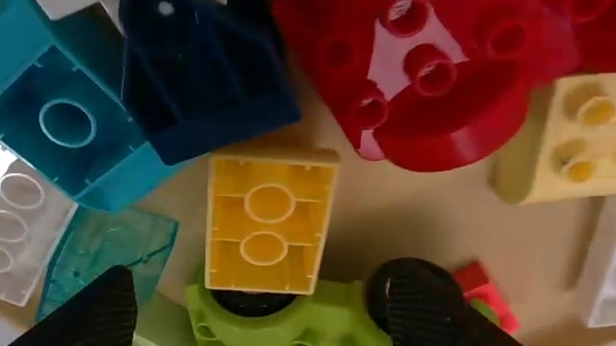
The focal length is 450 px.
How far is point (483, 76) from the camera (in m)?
0.099
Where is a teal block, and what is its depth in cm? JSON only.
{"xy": [59, 116], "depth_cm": 10.2}
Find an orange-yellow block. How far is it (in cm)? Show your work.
Pixel: (269, 222)
Edges: (207, 216), (328, 223)
Size in the image = sqrt((328 - 207)**2 + (223 - 216)**2) = 121 px
True size ~ 3.3 cm
Depth = focal length * true size / size in the image = 450 * 3.3 / 121 = 12.3 cm
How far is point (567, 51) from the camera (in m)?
0.098
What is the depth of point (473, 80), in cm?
9.9
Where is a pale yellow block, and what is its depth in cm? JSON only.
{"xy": [571, 139], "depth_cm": 11.0}
